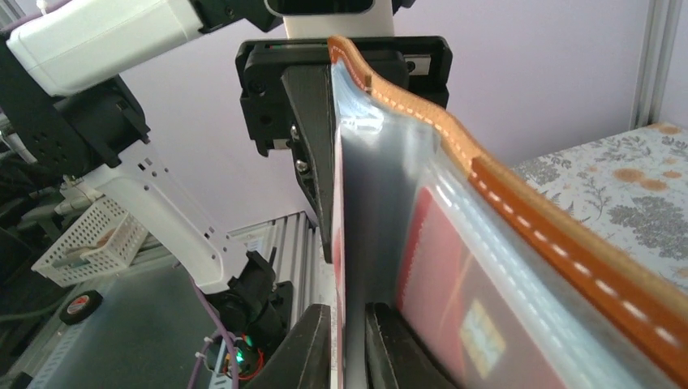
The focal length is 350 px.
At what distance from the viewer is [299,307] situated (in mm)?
572

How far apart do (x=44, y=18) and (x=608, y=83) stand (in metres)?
0.84

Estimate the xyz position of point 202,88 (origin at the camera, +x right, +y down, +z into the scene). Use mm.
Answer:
(-261, -199, 632)

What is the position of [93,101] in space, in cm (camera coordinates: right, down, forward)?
(-24.0, -9.2, 32.9)

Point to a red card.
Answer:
[454,292]

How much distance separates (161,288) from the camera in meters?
0.72

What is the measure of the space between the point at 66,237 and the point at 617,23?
1.29 meters

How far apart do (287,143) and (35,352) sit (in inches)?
32.80

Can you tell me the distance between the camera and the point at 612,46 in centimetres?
62.0

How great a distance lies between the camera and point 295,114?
0.441ft

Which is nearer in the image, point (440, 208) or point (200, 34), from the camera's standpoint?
point (440, 208)

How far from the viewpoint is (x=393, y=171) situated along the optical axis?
7.6cm

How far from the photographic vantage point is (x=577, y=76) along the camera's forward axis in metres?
0.65

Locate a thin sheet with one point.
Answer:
(339, 243)

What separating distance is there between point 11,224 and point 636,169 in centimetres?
302.1

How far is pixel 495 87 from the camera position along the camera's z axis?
0.65 m

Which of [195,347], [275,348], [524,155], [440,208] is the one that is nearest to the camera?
[440,208]

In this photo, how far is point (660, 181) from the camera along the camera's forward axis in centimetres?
54.8

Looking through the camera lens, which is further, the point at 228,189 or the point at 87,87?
the point at 228,189
